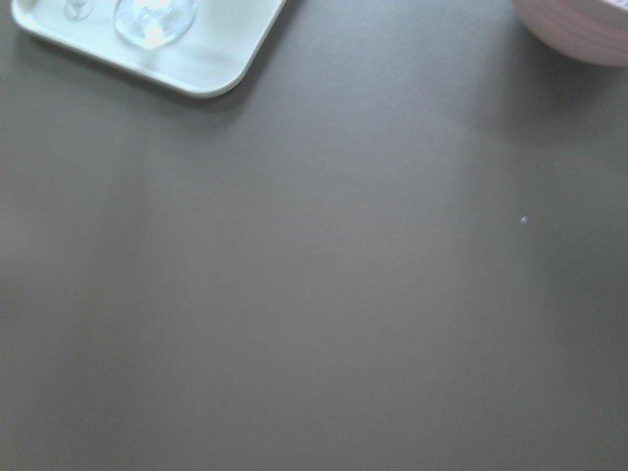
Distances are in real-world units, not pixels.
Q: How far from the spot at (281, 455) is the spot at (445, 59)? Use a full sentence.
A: Between the spot at (445, 59) and the spot at (281, 455), the distance is 333 millimeters.
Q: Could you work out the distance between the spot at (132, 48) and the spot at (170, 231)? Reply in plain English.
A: Straight-line distance, the spot at (132, 48) to the spot at (170, 231): 152 millimeters.
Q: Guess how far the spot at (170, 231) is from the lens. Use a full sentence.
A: Measured from the camera, the spot at (170, 231) is 333 millimeters away.
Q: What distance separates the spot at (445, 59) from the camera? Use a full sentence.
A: Along the camera's viewing axis, the spot at (445, 59) is 382 millimeters out.
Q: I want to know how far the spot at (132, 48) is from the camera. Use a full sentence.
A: From the viewpoint of this photo, the spot at (132, 48) is 360 millimeters away.
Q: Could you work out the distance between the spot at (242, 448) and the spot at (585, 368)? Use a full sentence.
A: The Euclidean distance from the spot at (242, 448) to the spot at (585, 368) measures 254 millimeters.
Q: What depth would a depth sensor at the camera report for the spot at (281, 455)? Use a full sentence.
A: The camera is separated from the spot at (281, 455) by 305 millimeters.
